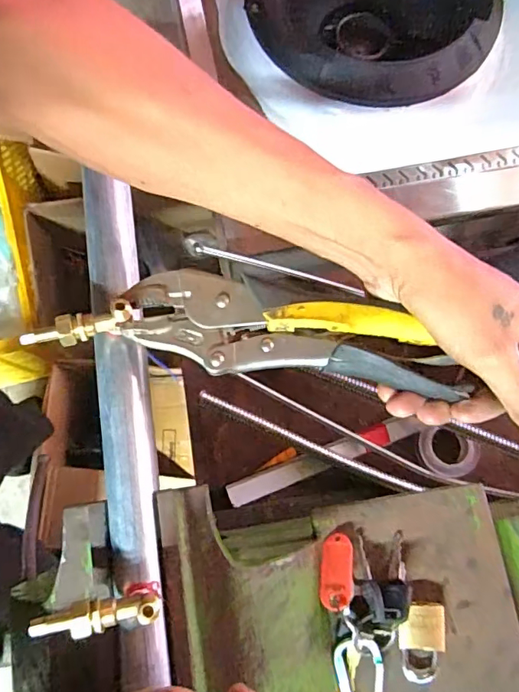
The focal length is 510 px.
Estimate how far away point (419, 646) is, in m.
0.323
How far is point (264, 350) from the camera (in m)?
0.288
